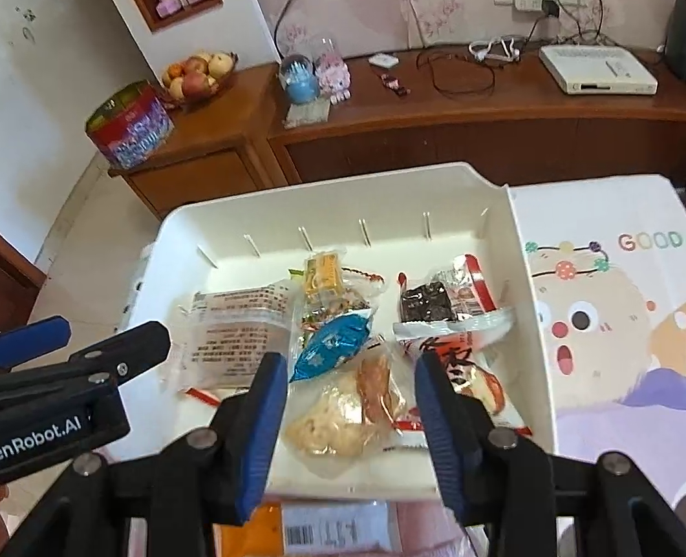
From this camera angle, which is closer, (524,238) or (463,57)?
(524,238)

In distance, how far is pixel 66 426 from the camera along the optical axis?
0.09 meters

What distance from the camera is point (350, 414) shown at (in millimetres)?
272

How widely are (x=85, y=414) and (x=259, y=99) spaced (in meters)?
1.03

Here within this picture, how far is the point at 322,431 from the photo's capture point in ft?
0.89

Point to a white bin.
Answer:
(527, 307)

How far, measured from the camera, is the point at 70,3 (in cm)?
152.5

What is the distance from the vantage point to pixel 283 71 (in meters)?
1.03

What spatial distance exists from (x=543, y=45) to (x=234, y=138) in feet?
3.33

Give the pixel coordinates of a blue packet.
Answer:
(332,338)

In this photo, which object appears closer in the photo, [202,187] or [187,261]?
[187,261]

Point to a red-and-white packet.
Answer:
[451, 358]

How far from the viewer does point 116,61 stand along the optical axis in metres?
2.03

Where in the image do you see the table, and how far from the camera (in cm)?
(640, 333), 26.6 cm

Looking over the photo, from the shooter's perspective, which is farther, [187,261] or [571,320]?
[187,261]

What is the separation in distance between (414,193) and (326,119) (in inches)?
31.61

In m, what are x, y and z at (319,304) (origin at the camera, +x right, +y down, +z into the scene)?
(-0.019, 0.021, 0.320)

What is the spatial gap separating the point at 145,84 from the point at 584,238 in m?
1.15

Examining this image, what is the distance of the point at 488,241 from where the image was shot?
0.34 meters

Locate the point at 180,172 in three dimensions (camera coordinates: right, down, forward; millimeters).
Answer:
(-459, -295, 1020)

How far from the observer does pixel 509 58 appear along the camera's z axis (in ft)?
3.25
